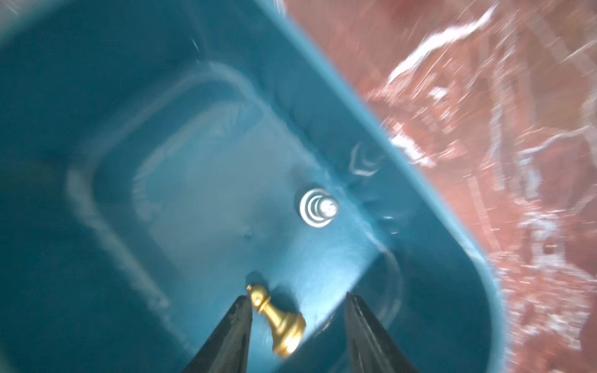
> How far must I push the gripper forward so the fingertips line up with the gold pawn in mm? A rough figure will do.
approximately 21 mm
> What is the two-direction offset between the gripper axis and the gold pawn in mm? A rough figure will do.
left by 7 mm, then down by 49 mm
